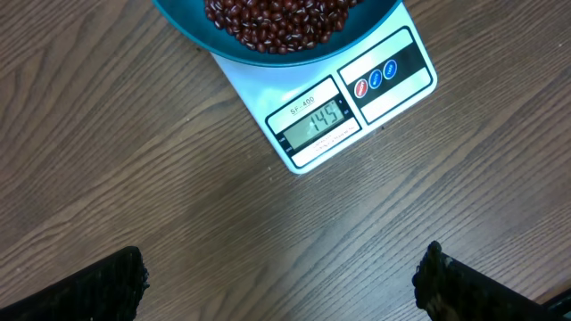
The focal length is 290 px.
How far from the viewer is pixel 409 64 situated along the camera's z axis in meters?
0.24

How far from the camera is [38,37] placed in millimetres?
256

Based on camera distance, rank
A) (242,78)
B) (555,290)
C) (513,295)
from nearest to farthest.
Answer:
(513,295) < (242,78) < (555,290)

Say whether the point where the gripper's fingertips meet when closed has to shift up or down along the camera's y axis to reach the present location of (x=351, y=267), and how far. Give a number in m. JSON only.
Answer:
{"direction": "down", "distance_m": 0.075}

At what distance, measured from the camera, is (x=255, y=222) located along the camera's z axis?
0.941ft

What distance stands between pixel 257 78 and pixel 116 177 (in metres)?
0.17

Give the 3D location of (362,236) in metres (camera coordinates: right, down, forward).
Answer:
(0.076, 0.076, 0.291)

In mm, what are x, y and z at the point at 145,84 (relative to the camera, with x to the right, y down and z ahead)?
(-128, -71, 263)

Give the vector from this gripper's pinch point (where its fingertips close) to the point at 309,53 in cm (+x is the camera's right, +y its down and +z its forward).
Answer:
(1.6, -10.8, 10.4)

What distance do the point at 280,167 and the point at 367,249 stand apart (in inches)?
4.80

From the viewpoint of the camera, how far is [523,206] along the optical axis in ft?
0.94

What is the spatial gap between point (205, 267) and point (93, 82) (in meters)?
0.21

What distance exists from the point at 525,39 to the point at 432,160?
13.5cm

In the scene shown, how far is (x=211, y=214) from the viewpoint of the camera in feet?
0.93

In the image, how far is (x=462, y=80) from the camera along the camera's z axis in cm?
26.7

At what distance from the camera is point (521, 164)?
28.1cm

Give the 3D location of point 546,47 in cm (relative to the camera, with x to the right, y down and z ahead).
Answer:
(23.8, -10.4, 26.3)

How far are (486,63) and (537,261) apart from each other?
21.2 cm

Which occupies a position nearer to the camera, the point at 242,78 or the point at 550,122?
the point at 242,78

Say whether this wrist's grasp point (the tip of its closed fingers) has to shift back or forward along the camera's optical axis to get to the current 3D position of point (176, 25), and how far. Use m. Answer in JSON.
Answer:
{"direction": "forward", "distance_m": 0.063}

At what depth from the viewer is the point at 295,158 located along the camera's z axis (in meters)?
0.26

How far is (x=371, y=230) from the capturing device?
0.29m

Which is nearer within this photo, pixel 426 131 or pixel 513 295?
pixel 513 295

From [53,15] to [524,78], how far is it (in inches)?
16.93

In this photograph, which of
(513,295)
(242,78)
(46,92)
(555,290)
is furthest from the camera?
(555,290)

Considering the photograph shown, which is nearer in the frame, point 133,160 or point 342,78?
point 342,78

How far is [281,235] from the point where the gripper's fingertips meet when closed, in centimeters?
19.9
